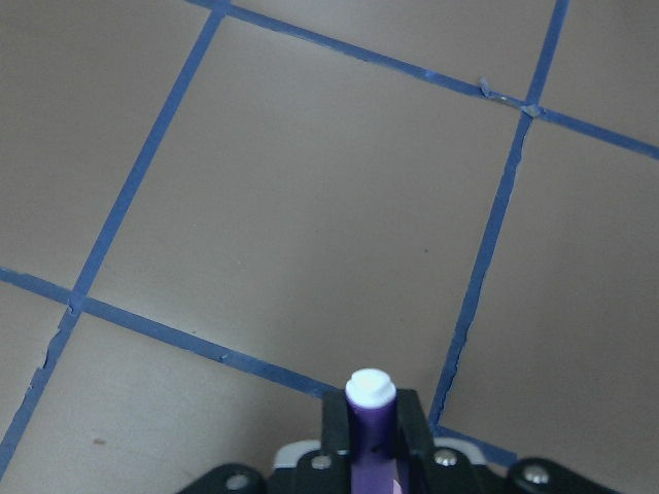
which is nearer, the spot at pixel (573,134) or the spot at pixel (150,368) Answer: The spot at pixel (150,368).
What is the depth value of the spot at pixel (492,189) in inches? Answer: 13.3 inches.
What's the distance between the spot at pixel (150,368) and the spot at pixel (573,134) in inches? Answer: 13.2 inches.
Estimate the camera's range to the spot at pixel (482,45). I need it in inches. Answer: 14.3 inches.
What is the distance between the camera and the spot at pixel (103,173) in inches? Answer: 13.1 inches.
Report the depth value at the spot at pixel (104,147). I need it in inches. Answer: 13.2 inches.
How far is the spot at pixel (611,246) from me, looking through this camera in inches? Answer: 13.0 inches.
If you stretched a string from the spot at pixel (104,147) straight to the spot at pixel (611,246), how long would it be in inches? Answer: 14.2 inches.
